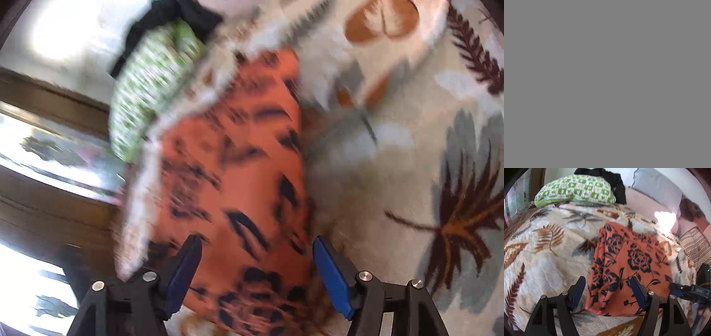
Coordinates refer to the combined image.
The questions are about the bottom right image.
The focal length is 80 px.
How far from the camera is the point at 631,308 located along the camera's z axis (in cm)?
11.2

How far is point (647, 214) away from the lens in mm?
498

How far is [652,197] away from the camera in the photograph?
1.541 feet

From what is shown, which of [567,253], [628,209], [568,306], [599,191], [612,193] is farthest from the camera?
[628,209]

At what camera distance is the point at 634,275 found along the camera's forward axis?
0.504 ft

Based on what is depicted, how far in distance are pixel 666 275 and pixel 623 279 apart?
0.472 feet

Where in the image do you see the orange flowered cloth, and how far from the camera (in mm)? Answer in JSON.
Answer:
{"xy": [628, 266], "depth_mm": 161}

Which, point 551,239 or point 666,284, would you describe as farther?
point 551,239

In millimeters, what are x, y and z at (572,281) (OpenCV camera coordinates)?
(-71, 52, 148)

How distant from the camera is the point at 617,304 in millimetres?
113

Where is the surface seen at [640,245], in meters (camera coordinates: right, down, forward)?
(0.095, -0.032, 0.215)

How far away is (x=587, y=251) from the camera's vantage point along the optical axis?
20.9 cm

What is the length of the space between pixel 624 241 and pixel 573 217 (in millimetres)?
244

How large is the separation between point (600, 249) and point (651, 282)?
0.143 metres

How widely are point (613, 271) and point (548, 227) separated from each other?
282mm

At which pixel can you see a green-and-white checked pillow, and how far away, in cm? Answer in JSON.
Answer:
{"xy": [576, 192], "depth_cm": 29.0}

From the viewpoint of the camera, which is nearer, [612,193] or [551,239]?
[551,239]

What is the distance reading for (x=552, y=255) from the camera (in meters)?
0.155

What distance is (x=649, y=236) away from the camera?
0.283 meters

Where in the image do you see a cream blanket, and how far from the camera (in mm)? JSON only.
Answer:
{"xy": [546, 248], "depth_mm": 167}
